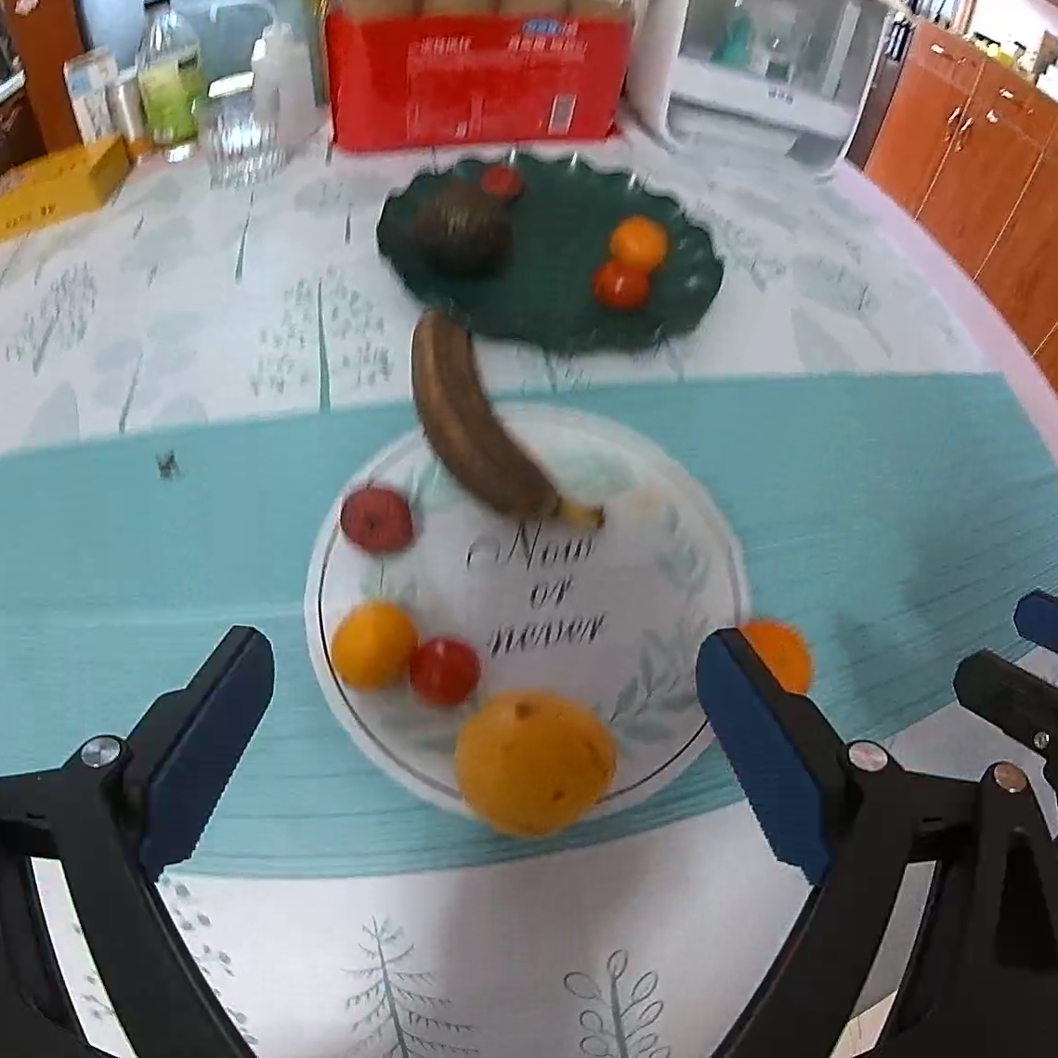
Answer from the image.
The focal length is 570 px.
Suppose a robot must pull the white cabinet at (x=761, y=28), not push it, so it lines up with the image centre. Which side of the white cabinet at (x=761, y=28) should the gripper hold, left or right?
left

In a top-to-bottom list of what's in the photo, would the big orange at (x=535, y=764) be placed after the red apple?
yes

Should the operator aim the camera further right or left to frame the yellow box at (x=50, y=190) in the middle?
left

